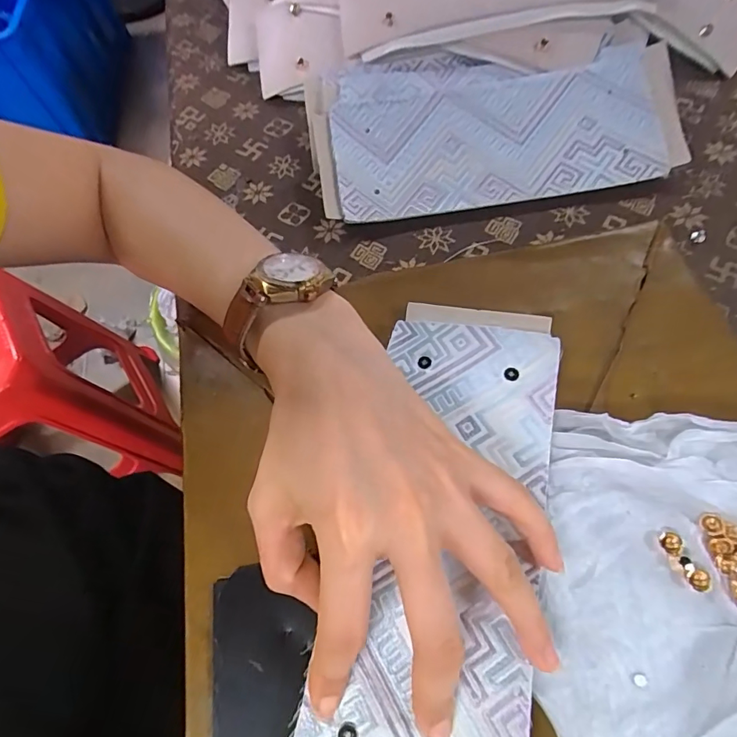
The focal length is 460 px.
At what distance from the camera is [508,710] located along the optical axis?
0.187 meters

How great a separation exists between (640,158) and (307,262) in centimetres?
25.9

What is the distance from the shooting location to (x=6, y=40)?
1.168 metres

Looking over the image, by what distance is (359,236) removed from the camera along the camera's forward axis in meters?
0.317

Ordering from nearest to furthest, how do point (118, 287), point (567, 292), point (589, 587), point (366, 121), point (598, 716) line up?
point (598, 716), point (589, 587), point (567, 292), point (366, 121), point (118, 287)

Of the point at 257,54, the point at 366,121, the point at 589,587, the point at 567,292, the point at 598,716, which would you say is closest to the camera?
the point at 598,716

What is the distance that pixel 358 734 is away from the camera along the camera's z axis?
0.189 meters

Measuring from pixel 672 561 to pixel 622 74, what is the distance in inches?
13.12

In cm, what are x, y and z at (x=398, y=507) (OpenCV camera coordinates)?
(1.1, 5.1, 17.0)

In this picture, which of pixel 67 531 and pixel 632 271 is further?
pixel 67 531

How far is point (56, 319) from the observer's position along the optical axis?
0.887m

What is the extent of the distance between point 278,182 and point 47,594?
340 mm

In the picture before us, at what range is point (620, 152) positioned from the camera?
32.4 centimetres

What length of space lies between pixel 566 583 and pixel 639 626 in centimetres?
3.2

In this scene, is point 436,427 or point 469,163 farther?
point 469,163

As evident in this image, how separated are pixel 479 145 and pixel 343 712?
347mm

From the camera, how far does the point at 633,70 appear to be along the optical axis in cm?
33.8

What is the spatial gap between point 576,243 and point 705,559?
19.2 centimetres

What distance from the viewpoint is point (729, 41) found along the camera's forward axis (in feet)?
1.240

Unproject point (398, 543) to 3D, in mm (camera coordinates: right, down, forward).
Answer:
(11, 63, 166)

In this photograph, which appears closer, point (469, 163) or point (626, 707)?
point (626, 707)

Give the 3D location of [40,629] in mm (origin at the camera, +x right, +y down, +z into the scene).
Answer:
(-226, 180, 320)

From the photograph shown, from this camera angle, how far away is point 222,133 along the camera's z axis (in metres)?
0.368
